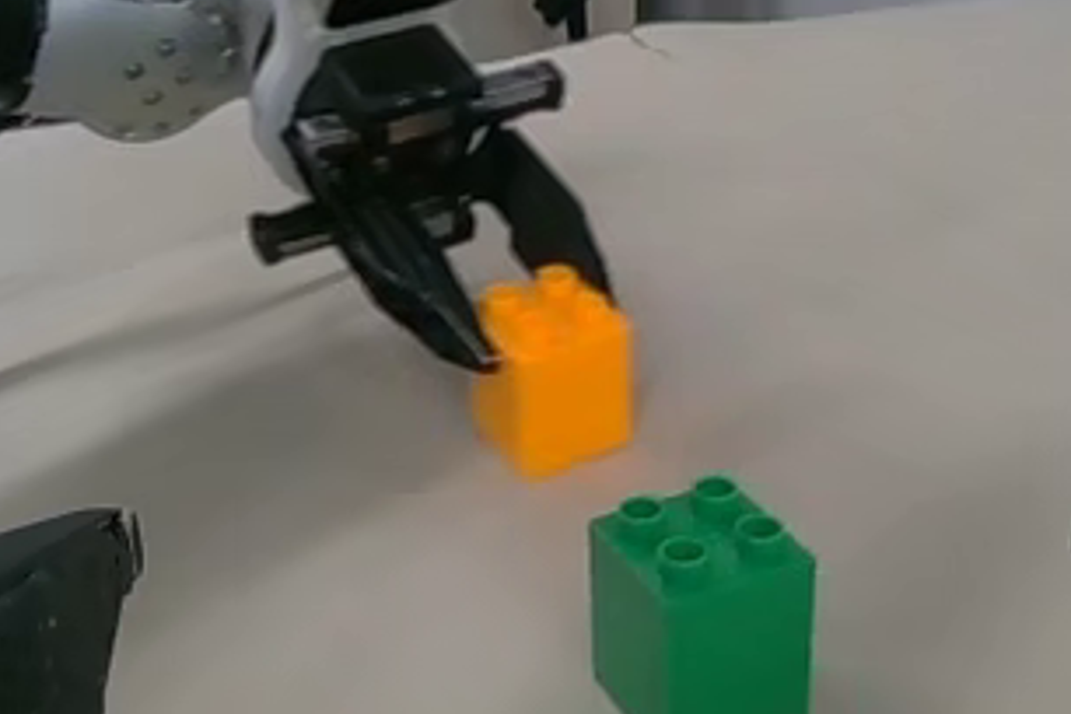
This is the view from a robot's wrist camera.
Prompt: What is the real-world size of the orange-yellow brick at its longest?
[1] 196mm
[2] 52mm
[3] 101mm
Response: 2

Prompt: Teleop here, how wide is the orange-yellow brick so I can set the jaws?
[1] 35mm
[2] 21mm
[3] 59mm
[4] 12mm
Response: 1

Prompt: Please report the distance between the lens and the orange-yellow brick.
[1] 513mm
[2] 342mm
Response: 2

